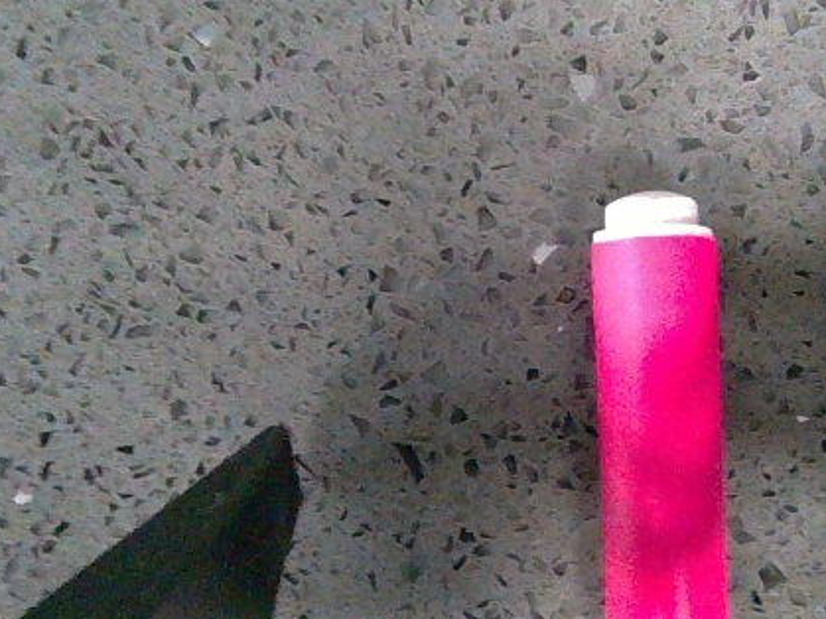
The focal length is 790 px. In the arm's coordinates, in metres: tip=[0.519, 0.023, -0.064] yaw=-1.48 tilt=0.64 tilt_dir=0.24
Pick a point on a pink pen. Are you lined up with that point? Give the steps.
Pink pen: at (653, 269)
Going straight down, the gripper lands at: (590, 453)
Error right in the image ≈ 0.007 m
Error up in the image ≈ 0.022 m
Image right, in the arm's axes = (cos(yaw), sin(yaw)) = (cos(-1.48), sin(-1.48)) = (0.091, -0.996)
Image up, in the arm's axes = (-sin(yaw), cos(yaw)) = (0.996, 0.091)
Move = error right × image right + error up × image up = 0.007 × (0.091, -0.996) + 0.022 × (0.996, 0.091) = (0.023, -0.005) m
Goal = tip + move = (0.519, 0.023) + (0.023, -0.005) = (0.542, 0.018) m
Length of the move = √(0.023² + (-0.005)²) = 0.024 m
Lined up (within 0.02 m)? 0.024 ≥ 0.02, so no
